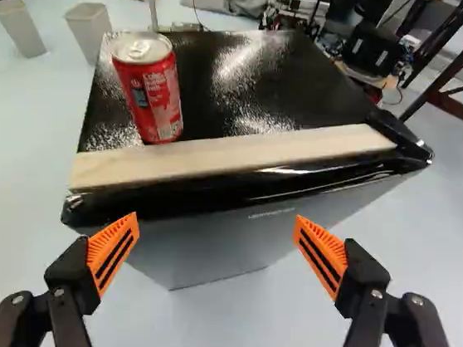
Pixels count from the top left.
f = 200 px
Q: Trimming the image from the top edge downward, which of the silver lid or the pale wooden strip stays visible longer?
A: the pale wooden strip
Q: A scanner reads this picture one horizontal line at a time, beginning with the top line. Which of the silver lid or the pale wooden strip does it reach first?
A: the silver lid
